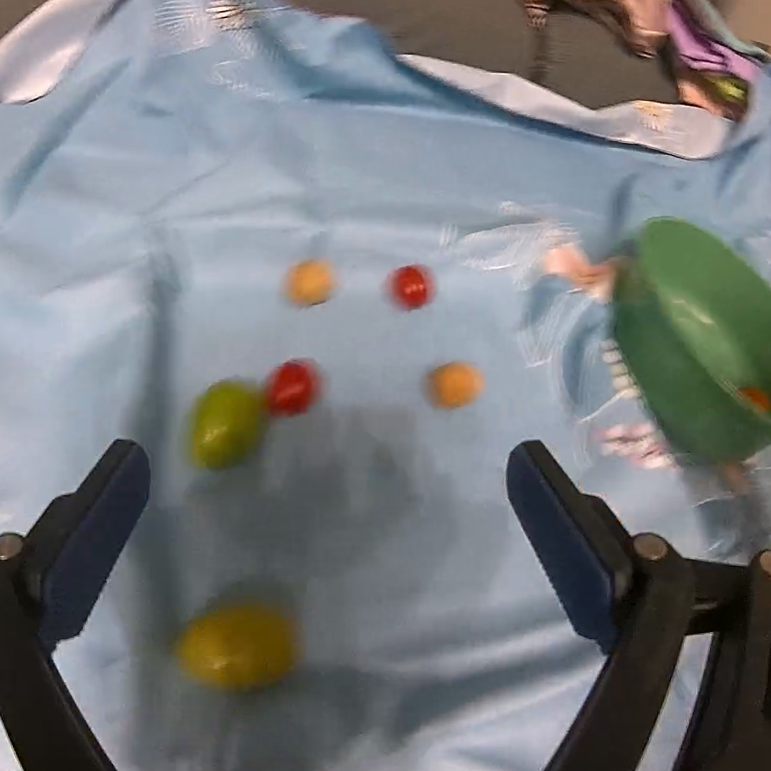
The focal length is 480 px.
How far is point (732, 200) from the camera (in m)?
0.550
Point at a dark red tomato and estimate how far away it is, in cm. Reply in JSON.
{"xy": [294, 384], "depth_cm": 23.6}
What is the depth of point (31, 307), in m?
0.233
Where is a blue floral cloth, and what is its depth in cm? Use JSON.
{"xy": [36, 281], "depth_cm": 23.8}
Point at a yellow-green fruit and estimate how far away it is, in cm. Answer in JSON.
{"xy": [242, 647], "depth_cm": 14.0}
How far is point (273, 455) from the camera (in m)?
0.228
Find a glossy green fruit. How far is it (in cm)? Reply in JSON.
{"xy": [229, 416], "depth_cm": 20.7}
